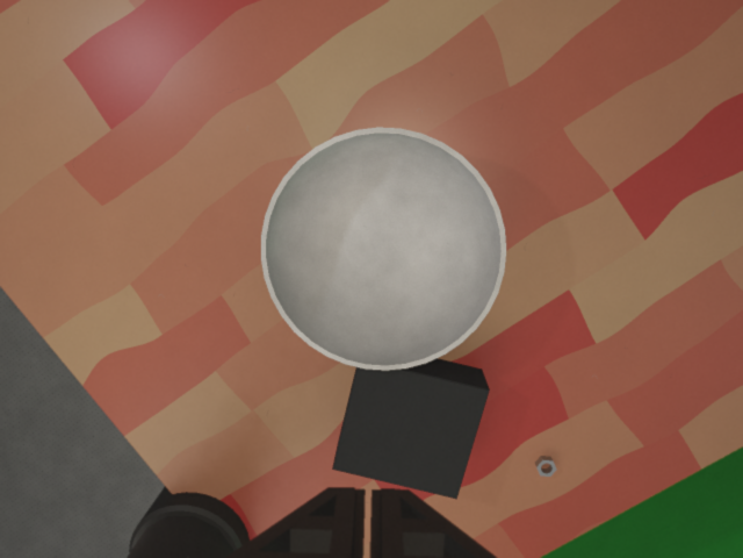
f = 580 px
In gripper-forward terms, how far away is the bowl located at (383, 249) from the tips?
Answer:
306mm
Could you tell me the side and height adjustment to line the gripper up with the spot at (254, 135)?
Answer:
left: 82mm, then up: 53mm
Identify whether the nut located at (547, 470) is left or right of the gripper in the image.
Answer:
right
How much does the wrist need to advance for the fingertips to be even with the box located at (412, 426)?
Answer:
264mm
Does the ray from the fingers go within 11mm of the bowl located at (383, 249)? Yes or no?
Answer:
no
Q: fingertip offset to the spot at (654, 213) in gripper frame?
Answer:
right: 187mm, then up: 3mm, then forward: 305mm
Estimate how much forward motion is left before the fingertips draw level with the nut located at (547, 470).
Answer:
294mm
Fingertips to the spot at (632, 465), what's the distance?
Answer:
395mm
